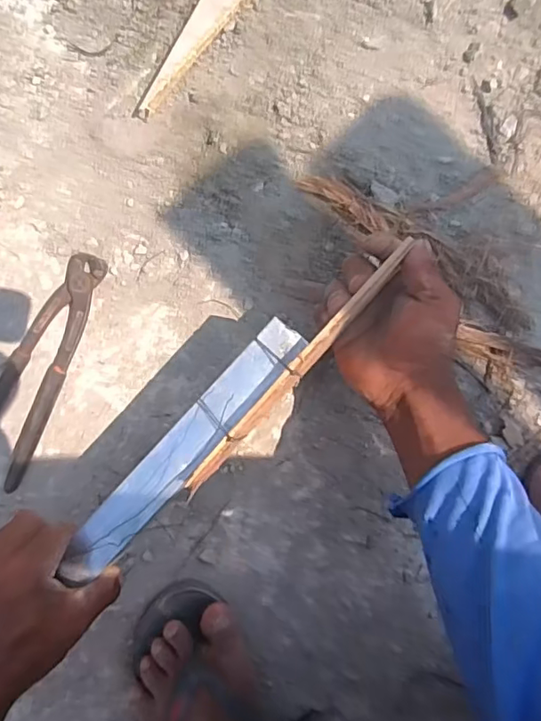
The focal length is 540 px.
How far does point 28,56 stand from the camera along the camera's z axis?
18.29 inches

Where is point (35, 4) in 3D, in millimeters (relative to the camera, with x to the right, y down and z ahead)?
(-222, -338, 462)

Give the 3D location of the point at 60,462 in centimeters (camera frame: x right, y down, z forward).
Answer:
(-19.5, 9.3, 49.4)

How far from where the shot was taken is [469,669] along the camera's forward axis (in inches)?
12.27

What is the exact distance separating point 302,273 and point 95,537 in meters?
0.274

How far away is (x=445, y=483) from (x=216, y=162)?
316 mm

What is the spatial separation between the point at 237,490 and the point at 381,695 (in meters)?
0.213

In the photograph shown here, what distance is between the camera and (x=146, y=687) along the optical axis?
19.07 inches

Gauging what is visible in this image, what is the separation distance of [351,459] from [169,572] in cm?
19.3

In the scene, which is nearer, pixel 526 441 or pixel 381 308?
pixel 381 308

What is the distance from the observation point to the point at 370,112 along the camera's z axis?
482 mm

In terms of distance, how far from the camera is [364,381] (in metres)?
0.399

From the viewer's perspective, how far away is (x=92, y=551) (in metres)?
0.398

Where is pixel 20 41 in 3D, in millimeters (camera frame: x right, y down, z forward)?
(-236, -302, 464)

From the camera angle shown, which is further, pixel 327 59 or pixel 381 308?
pixel 327 59

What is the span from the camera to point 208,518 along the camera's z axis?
1.646 ft

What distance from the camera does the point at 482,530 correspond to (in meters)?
0.328

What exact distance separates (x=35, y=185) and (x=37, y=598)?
344 millimetres

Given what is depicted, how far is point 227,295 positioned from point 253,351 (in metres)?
0.109

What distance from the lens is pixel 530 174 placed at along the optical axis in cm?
49.0
